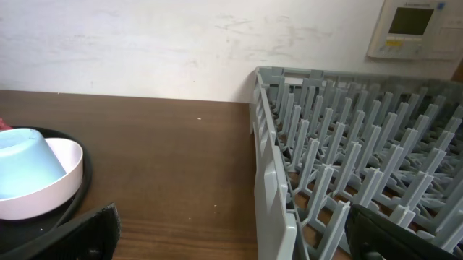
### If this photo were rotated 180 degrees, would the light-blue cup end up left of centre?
no

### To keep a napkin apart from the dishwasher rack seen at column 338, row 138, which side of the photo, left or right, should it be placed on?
left

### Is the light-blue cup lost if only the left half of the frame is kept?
no

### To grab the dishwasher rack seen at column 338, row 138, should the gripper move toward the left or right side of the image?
right

